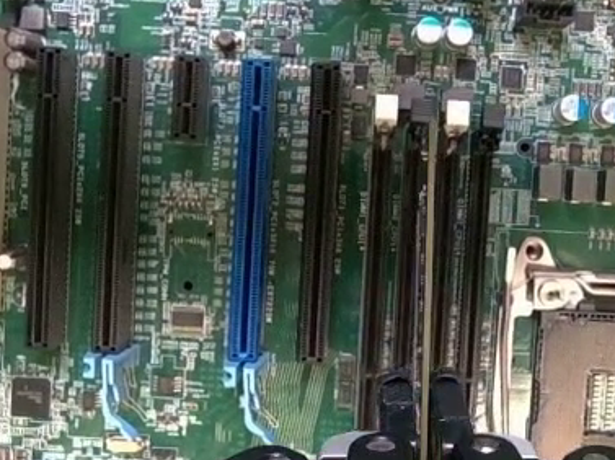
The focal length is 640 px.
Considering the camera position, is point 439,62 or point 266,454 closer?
point 266,454

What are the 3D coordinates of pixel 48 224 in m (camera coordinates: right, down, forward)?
(-0.077, -0.002, 0.198)

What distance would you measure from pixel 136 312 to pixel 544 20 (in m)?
0.15

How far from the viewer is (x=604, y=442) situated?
0.645 ft

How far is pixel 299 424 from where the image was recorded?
0.20m

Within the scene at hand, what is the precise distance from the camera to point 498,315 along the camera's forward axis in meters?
0.20

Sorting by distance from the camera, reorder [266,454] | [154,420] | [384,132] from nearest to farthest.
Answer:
[266,454] → [384,132] → [154,420]

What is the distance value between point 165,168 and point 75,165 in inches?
1.08

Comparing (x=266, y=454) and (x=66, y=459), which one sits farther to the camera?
(x=66, y=459)

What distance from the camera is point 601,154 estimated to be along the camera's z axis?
0.633 feet

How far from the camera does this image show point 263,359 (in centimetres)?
20.1

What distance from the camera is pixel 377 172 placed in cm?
19.6

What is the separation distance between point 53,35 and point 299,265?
0.342 ft

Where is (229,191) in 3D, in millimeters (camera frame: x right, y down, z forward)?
(-24, -12, 203)

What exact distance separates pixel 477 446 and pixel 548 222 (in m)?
0.10

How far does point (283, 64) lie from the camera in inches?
7.87

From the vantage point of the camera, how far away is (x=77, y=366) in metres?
0.21

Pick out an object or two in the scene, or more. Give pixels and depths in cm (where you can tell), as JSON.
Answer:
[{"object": "ram", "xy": [428, 289]}, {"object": "white latches", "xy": [387, 110], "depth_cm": 18.0}]
